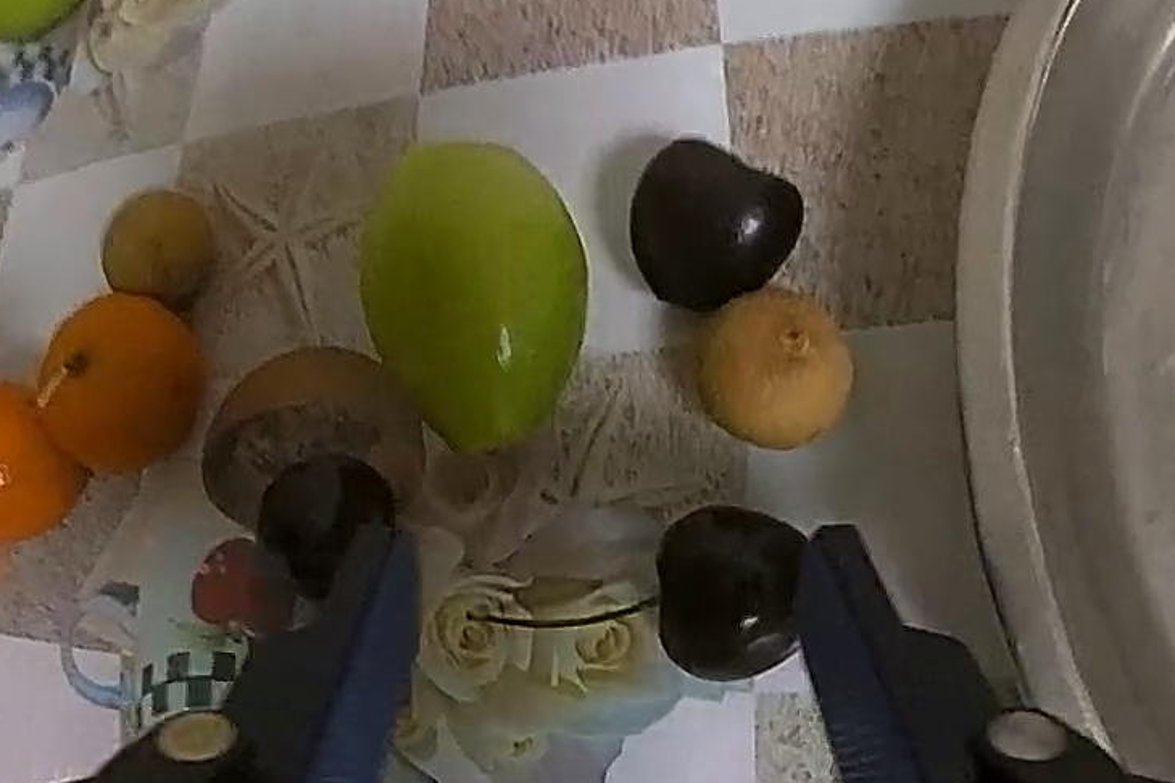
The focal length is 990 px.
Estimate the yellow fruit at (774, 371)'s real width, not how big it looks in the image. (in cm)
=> 2.5 cm
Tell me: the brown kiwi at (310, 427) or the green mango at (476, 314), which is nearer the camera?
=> the green mango
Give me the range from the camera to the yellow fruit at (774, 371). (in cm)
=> 14.8 cm
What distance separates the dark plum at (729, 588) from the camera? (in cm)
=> 14.3 cm
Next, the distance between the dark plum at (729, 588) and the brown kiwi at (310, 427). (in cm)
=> 9.4 cm
